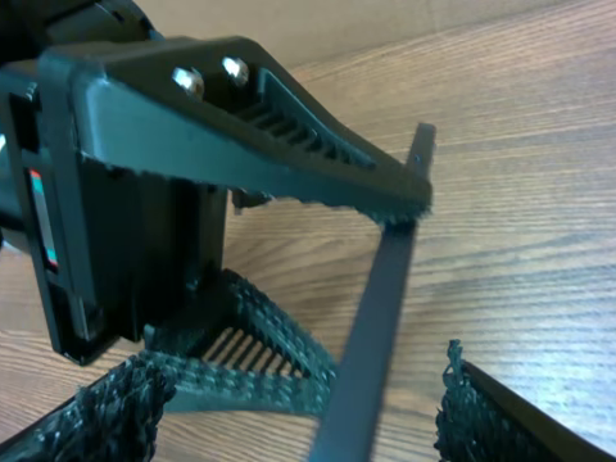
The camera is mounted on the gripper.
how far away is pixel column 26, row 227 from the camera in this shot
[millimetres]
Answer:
113mm
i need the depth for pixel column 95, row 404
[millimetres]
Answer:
68mm
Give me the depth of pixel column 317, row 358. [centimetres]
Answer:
15.0cm
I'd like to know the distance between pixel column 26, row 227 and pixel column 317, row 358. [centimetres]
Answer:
10.1cm
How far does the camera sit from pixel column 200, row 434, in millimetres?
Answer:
338mm
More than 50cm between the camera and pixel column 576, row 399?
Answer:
no
